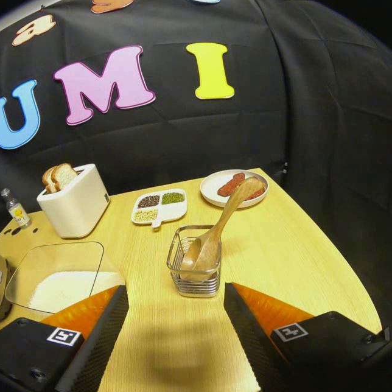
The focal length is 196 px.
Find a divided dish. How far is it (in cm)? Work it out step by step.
Location: (160, 206)
Edge pixels: (131, 214), (186, 204)
Size in the image = √((186 − 131)² + (214 − 204)²) = 56 px
True size ≈ 16.0 cm
Distance = focal length × true size / size in the image = 196 × 16.0 / 56 = 56.0 cm
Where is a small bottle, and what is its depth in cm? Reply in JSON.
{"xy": [13, 207], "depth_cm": 56.5}
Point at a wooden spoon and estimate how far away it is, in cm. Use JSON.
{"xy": [223, 221], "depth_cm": 28.2}
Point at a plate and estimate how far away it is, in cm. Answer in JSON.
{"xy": [211, 189], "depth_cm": 59.7}
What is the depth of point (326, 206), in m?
0.701
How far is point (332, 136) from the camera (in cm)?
55.7
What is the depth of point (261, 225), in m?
0.423
